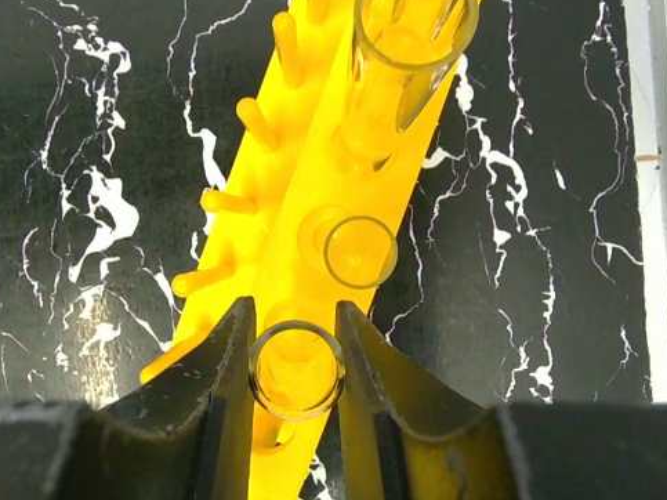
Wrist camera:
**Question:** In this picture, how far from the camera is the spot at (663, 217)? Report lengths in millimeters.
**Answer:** I'd say 281mm.

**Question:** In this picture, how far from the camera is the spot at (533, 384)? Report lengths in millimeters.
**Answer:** I'd say 268mm.

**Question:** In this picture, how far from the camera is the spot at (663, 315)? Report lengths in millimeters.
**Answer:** I'd say 275mm.

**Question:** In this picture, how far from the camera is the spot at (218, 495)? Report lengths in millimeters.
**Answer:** I'd say 78mm.

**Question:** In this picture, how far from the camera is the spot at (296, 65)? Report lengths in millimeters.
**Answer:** I'd say 226mm.

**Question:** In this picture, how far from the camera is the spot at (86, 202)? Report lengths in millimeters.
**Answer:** I'd say 266mm.

